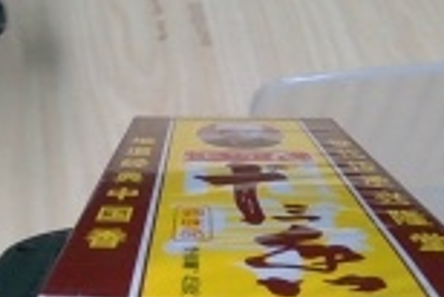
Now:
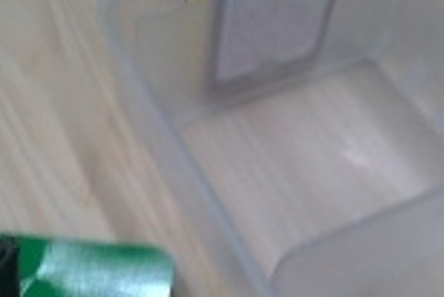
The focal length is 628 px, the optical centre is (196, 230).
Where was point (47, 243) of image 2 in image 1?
out of view
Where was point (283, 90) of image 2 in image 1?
hidden
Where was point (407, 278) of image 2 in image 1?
out of view
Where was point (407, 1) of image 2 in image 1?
out of view
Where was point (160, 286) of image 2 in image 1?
out of view
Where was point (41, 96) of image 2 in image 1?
hidden
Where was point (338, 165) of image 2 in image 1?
out of view
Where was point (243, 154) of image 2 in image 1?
out of view
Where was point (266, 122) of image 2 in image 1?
out of view
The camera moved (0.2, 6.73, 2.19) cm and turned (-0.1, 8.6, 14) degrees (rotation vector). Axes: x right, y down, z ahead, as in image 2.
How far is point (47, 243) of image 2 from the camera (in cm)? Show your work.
Match in image 1: out of view, so can't triangulate
Depth ≈ 22.7 cm
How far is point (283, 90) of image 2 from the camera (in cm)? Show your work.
Match in image 1: hidden, so can't triangulate
Depth ≈ 29.0 cm
